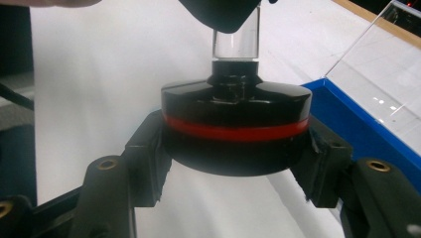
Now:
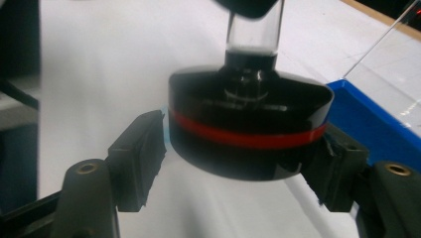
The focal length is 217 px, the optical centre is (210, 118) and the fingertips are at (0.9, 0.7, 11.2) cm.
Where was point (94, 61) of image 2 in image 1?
[90, 63]
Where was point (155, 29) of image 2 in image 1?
[150, 31]
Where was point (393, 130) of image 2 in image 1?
[368, 126]
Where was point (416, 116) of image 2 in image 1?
[390, 112]
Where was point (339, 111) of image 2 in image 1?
[320, 108]
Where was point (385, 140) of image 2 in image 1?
[360, 135]
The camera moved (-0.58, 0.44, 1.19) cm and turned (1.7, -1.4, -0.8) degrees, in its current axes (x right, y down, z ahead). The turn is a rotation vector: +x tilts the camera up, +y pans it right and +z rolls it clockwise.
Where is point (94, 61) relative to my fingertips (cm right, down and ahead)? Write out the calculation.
In image 1: (90, 63)
Lens distortion: small
With the camera's turn undone = (90, 63) rotated by (-1.7, 1.4, 0.8) degrees = (98, 69)
Disparity in y = 69 − 61 = 8 px, too small to triangulate
Depth ≈ 22.7 cm
Right of the camera = (x − centre x) × depth / focal length = (94 − 210) × 22.7 / 217 = -12.1 cm
Down from the camera = (y − centre y) × depth / focal length = (61 − 118) × 22.7 / 217 = -6.0 cm
Offset = (right, down, depth) − fingertips = (-12.1, -6.0, 22.7) − (0.9, 0.7, 11.2) = (-13.0, -6.7, 11.5) cm
Between the fingers? no
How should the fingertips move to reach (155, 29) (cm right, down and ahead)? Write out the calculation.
In image 1: (150, 31)
Lens distortion: small
With the camera's turn undone = (150, 31) rotated by (-1.7, 1.4, 0.8) degrees = (157, 38)
Disparity in y = 38 − 29 = 9 px, too small to triangulate
Depth ≈ 28.1 cm
Right of the camera ≈ -7.1 cm
Down from the camera ≈ -11.7 cm
Offset = (right, down, depth) − fingertips = (-7.1, -11.7, 28.1) − (0.9, 0.7, 11.2) = (-8.0, -12.4, 16.9) cm
Between the fingers? no
